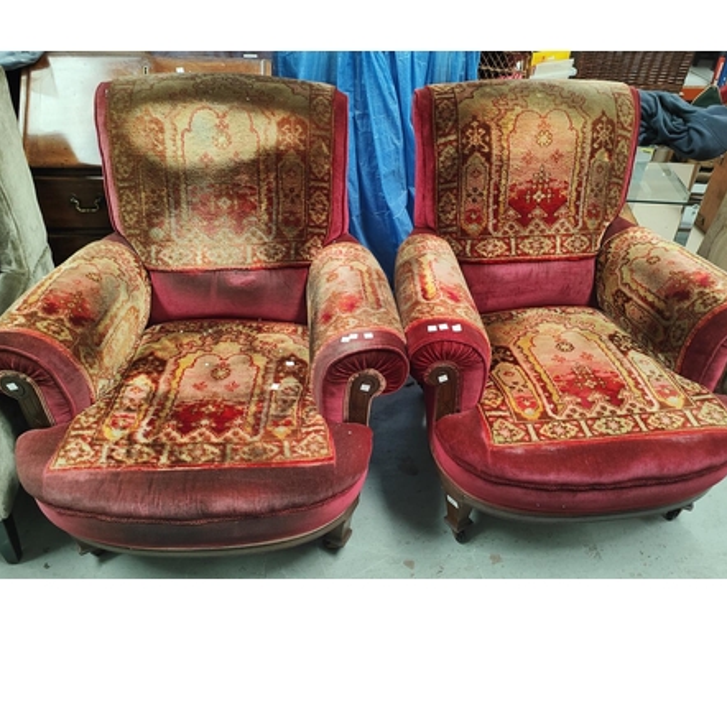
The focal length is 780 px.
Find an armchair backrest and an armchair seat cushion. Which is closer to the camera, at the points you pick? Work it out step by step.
Armchair backrest: pixel (226, 186), depth ≈ 179.9 cm
Armchair seat cushion: pixel (201, 444), depth ≈ 150.9 cm
Comparison: 150.9 < 179.9
Closer: armchair seat cushion
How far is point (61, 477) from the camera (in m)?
1.463
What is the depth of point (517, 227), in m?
1.900
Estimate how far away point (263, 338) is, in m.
1.800
